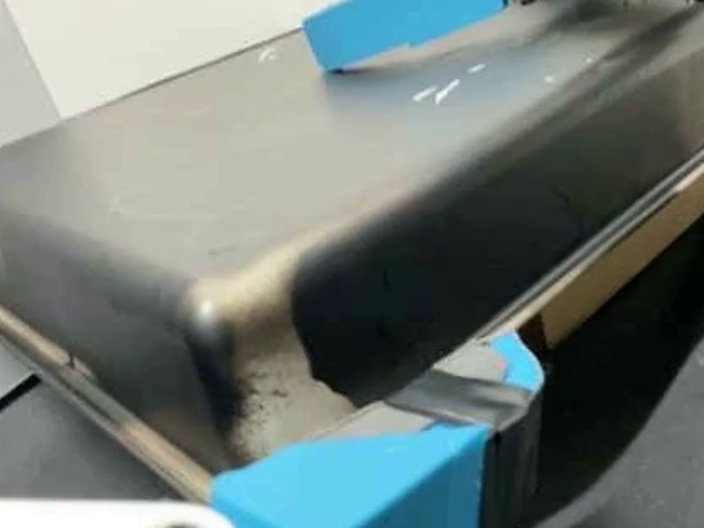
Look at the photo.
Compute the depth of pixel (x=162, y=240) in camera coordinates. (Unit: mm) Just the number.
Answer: 184
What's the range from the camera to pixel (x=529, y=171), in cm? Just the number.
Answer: 20
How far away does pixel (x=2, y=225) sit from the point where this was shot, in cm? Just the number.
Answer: 25
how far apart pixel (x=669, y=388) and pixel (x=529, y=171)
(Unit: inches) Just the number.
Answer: 4
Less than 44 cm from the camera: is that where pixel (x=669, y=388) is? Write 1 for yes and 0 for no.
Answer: 1
